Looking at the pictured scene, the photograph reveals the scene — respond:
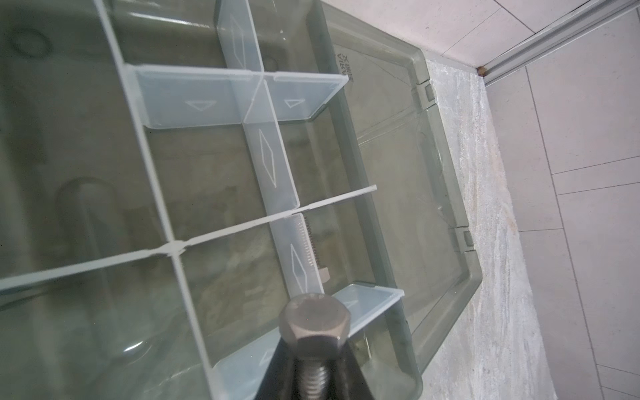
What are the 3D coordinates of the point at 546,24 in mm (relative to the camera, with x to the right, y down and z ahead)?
(374, -277, 358)

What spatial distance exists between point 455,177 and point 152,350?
34.9 centimetres

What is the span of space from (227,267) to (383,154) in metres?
0.178

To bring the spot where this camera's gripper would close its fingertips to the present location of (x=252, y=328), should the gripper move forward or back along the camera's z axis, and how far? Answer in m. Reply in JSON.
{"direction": "forward", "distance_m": 0.057}

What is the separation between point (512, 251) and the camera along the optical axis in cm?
37.6

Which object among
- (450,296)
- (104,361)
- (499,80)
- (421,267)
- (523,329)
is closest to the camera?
(104,361)

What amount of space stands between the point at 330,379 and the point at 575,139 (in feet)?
2.009

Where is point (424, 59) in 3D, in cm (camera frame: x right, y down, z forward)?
(14.9, -18.5, 29.2)

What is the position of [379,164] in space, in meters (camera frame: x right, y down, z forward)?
(0.069, -0.044, 0.226)

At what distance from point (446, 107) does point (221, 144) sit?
33.2 cm

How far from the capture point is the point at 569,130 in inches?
16.31

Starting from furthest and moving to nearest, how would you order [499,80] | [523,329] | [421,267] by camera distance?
[499,80]
[523,329]
[421,267]

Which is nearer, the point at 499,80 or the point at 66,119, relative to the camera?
the point at 66,119

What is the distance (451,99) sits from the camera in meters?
0.341

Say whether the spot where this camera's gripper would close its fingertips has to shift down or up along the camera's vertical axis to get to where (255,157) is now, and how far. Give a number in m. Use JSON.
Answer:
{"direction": "up", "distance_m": 0.085}

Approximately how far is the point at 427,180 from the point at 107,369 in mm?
304

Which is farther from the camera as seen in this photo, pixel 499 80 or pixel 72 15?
pixel 499 80

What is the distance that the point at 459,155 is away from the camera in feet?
1.085

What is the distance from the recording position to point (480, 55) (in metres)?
0.395

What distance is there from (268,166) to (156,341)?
111 mm

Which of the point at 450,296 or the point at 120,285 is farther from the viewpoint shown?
the point at 450,296

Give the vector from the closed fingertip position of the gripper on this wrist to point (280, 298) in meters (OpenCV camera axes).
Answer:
(-0.021, 0.008, 0.069)

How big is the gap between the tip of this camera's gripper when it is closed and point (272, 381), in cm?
4.0

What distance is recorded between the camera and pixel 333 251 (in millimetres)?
185

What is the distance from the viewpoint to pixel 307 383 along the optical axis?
6.2 centimetres

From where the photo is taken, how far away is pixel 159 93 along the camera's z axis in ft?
0.352

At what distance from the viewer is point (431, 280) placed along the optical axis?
25.0cm
